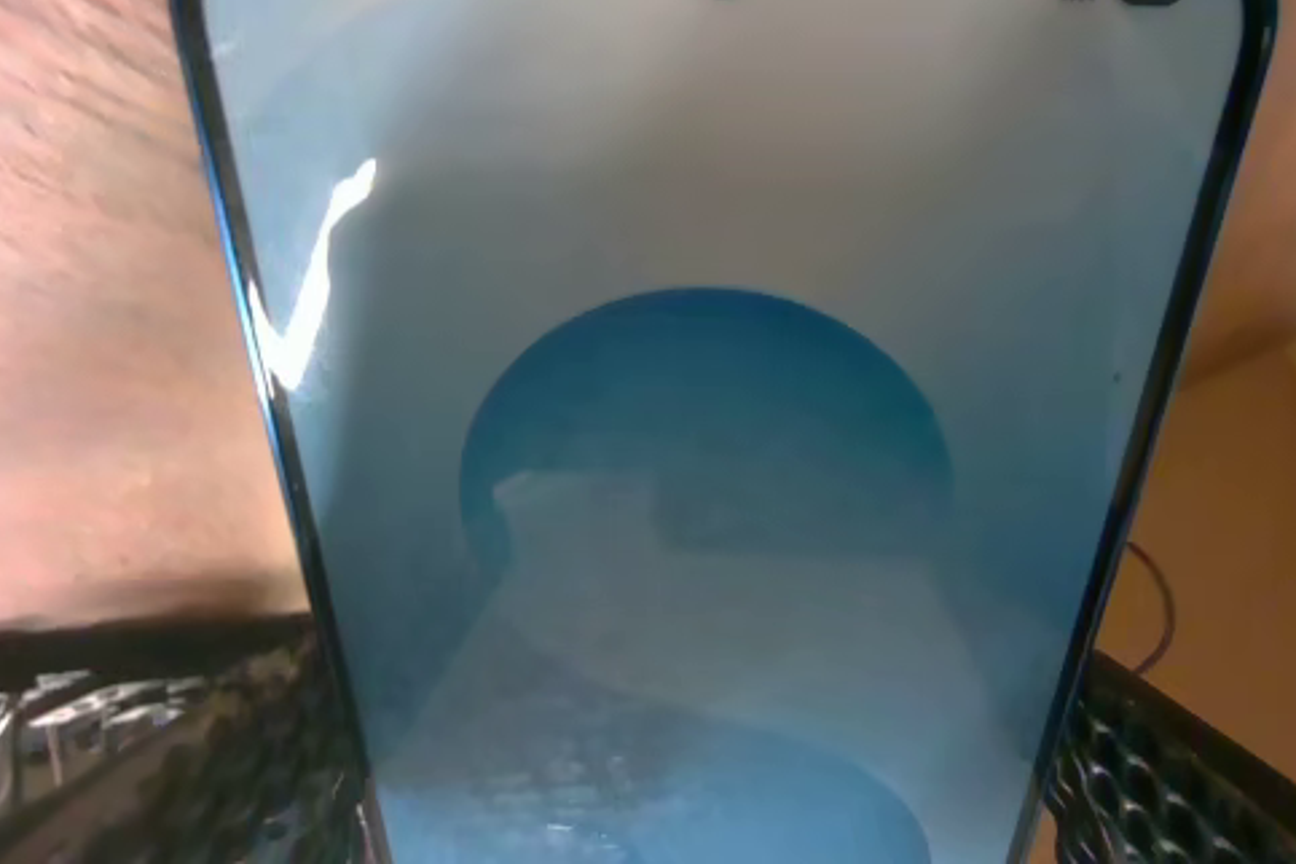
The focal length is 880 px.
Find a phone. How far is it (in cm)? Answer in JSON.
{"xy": [723, 183], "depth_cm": 6.4}
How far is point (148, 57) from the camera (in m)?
0.144
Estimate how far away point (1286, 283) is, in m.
0.582
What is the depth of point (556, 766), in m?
0.091
